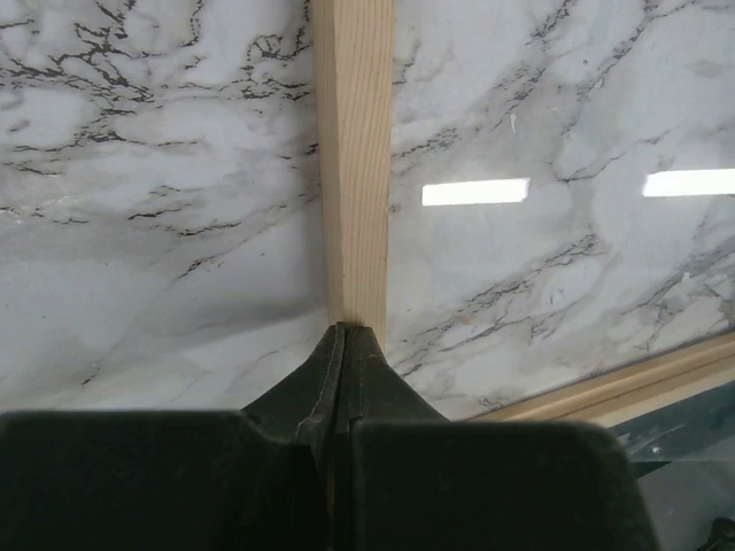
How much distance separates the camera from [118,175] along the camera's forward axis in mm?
117

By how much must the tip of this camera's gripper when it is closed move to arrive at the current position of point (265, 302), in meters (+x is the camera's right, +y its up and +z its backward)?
(-0.030, 0.011, -0.005)

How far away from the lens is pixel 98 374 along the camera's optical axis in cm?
14.5

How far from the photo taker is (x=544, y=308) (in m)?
0.214

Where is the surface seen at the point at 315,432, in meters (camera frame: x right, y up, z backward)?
(-0.008, -0.022, -0.066)

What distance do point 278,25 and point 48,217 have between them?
7.8cm

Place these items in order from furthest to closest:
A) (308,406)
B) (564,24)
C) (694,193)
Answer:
(694,193), (564,24), (308,406)

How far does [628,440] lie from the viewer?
333 mm

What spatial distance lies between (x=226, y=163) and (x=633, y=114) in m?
0.152

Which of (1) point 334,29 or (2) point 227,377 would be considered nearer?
(1) point 334,29

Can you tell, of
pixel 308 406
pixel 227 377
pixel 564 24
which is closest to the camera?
pixel 308 406

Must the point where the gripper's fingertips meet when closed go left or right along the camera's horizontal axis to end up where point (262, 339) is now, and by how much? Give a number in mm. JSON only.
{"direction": "left", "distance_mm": 33}

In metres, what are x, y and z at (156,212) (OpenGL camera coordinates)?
(-0.060, 0.019, -0.126)

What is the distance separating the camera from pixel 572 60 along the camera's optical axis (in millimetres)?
150

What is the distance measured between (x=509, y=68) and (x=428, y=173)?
0.135 ft

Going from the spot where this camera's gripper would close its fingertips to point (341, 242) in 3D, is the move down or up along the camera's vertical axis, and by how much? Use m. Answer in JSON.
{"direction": "up", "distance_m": 0.030}

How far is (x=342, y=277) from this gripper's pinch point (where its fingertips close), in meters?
0.023

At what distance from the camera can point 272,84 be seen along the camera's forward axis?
0.393ft

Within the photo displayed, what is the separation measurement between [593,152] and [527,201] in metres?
0.032

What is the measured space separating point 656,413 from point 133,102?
37.1cm

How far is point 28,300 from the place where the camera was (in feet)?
0.410

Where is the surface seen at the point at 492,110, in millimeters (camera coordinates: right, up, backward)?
(40, 56, -148)

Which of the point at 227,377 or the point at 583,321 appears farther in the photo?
the point at 583,321

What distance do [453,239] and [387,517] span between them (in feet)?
0.478

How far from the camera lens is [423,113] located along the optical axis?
140 mm

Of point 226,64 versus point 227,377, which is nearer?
point 226,64

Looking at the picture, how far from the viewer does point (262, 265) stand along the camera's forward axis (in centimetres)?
14.7
